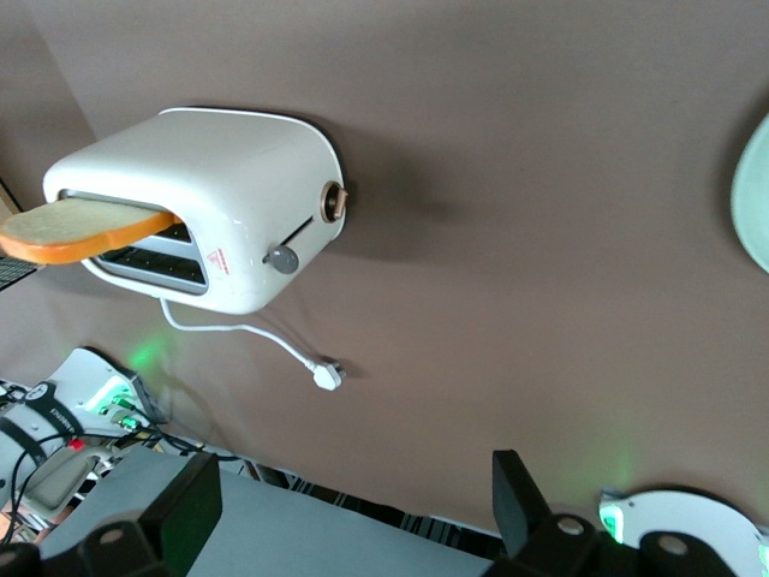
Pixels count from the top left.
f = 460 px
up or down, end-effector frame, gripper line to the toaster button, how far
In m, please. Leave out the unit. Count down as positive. -0.05
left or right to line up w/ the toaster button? left
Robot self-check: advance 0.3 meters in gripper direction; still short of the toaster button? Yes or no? no
